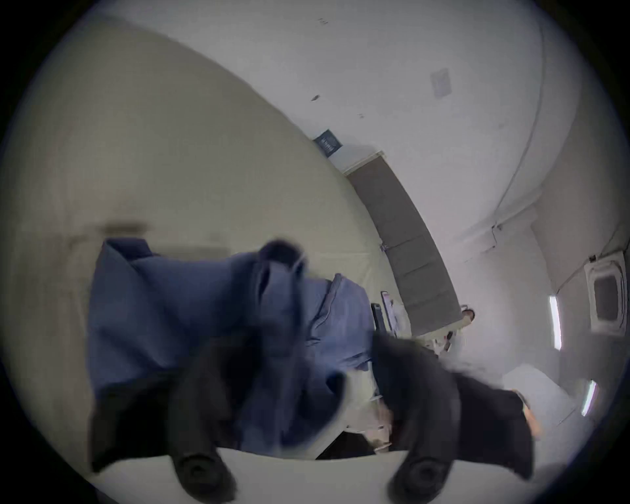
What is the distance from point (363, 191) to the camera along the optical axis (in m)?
1.133

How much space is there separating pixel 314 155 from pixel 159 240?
0.755 m

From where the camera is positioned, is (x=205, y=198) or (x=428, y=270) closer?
(x=205, y=198)

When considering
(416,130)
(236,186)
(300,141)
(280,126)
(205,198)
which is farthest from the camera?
(416,130)

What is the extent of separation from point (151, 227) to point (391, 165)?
1.565 metres

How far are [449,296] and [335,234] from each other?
66.5 centimetres

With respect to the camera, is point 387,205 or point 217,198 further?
point 387,205

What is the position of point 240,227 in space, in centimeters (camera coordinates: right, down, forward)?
(-9.8, -3.4, 23.2)

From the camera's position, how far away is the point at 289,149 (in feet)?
1.660

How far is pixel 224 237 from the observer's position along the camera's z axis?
20.1 centimetres

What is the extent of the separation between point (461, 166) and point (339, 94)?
1465mm

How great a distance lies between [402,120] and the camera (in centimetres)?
93.5

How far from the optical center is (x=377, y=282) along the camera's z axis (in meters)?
0.674

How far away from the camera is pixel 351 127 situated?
970 millimetres

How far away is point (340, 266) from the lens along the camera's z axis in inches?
18.73

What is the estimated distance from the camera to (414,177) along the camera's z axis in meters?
1.456

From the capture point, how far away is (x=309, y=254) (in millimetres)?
366

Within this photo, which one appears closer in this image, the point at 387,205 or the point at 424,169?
the point at 387,205

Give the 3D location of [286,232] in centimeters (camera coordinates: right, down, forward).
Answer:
(-5.1, -3.6, 32.4)

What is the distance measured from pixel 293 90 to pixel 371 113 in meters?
0.483

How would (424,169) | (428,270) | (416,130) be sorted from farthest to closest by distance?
(424,169) → (416,130) → (428,270)

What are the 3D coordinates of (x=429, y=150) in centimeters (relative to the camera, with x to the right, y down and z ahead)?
(94.2, -84.8, 120.3)

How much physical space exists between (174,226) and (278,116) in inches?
24.92
